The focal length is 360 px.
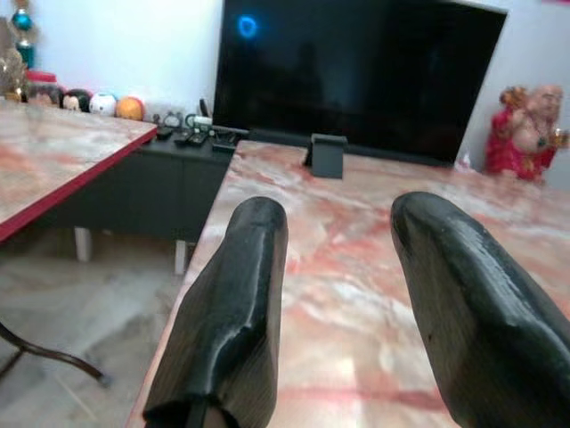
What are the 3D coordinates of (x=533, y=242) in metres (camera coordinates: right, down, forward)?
(0.384, 0.052, 0.551)

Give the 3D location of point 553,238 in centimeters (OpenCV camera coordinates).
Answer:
(44.2, 4.8, 58.7)

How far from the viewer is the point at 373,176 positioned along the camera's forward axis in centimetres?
76.6

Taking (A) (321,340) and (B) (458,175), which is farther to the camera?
(B) (458,175)

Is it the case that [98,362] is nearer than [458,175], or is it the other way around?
[458,175]

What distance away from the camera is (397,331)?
1.013ft

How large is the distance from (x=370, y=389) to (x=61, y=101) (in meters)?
1.63

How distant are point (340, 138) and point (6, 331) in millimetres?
980

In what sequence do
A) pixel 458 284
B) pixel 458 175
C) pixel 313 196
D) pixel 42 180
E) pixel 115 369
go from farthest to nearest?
pixel 115 369 → pixel 458 175 → pixel 313 196 → pixel 42 180 → pixel 458 284

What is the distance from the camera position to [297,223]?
19.10 inches

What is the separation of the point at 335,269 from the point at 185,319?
33.7cm

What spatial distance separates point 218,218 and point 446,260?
0.40 m

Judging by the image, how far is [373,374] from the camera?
0.26 meters

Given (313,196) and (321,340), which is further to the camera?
(313,196)

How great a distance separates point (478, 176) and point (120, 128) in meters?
0.89

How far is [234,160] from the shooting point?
71.8 cm

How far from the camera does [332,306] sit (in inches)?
12.91

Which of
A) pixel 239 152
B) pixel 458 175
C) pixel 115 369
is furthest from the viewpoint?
pixel 115 369

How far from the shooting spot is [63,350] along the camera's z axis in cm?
109.6

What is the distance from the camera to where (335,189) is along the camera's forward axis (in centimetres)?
64.7

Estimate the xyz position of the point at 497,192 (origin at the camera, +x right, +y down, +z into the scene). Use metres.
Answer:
(0.484, -0.039, 0.812)

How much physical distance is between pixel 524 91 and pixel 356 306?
5.200 ft

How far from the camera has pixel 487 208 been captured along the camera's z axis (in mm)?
688
